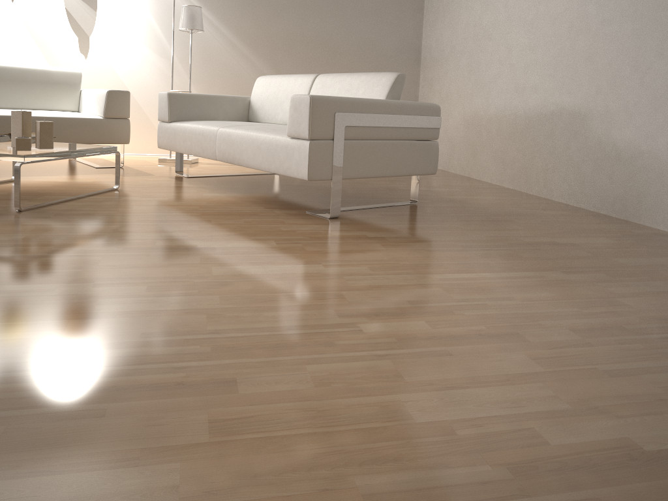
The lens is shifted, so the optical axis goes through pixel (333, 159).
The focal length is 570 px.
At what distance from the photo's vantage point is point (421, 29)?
5859mm

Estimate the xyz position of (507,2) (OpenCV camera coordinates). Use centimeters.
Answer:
(130, -118, 430)

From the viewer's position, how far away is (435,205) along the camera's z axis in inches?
128

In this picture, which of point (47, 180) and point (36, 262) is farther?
point (47, 180)

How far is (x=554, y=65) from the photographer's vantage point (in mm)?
3713

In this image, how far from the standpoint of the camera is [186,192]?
327cm

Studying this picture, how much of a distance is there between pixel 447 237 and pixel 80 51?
4.06 m

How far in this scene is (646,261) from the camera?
7.12 ft

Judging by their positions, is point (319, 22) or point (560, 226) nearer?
point (560, 226)

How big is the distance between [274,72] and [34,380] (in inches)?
184

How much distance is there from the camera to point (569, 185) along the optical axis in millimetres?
3540

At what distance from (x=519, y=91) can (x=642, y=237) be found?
170cm

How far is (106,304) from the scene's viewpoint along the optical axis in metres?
1.45

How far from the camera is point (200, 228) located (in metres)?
2.37

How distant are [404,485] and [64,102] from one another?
14.3 feet

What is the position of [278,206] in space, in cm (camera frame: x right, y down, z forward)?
(-29, 25, 297)

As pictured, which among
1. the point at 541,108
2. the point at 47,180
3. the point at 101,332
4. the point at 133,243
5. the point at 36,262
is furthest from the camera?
the point at 541,108

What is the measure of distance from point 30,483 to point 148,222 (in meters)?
1.72

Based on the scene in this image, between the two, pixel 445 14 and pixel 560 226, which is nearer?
pixel 560 226

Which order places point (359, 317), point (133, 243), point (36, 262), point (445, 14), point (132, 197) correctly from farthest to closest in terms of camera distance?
point (445, 14)
point (132, 197)
point (133, 243)
point (36, 262)
point (359, 317)

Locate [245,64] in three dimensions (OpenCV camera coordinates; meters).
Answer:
(-0.85, -0.90, 5.47)

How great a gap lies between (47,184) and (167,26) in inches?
93.5

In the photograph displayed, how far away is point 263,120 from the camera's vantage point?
4.00 metres
